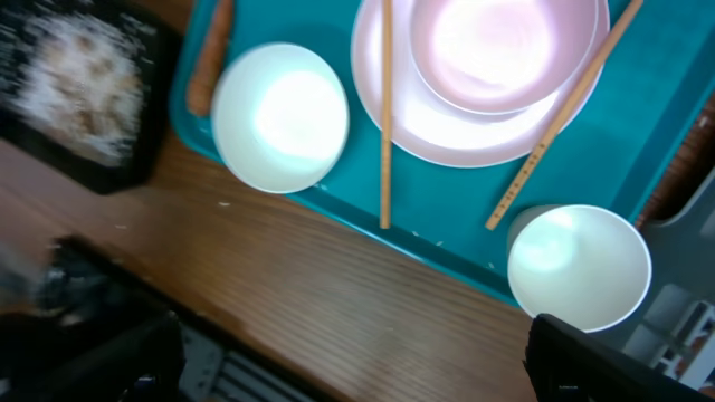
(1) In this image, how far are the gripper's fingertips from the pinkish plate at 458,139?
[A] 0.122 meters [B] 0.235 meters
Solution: B
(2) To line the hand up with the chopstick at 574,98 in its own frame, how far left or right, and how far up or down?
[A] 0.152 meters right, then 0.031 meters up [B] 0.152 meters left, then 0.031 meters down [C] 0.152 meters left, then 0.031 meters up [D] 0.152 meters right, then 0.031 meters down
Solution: A
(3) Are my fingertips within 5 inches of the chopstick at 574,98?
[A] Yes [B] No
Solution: B
